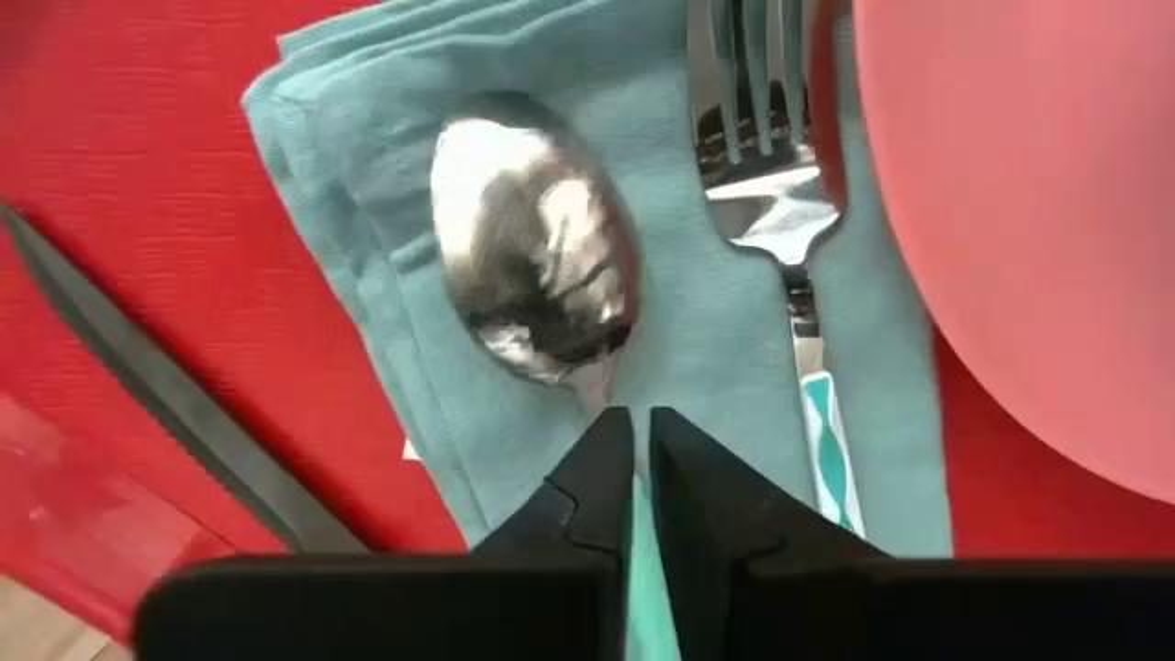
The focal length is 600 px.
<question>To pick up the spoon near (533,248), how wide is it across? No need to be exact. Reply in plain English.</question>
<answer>In reality, the spoon near (533,248) is 39 mm wide.</answer>
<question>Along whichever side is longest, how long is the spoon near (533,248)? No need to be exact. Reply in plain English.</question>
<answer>The estimated length of the spoon near (533,248) is 57 mm.</answer>
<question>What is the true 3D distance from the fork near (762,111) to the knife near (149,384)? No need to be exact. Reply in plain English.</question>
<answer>The 3D distance between the fork near (762,111) and the knife near (149,384) comes to 147 mm.</answer>
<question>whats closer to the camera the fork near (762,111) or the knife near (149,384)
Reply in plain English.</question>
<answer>Of the two, the fork near (762,111) and the knife near (149,384), the one nearest the camera is the fork.</answer>
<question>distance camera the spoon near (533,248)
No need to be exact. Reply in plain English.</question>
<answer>The camera sees the spoon near (533,248) at a depth of 116 mm.</answer>
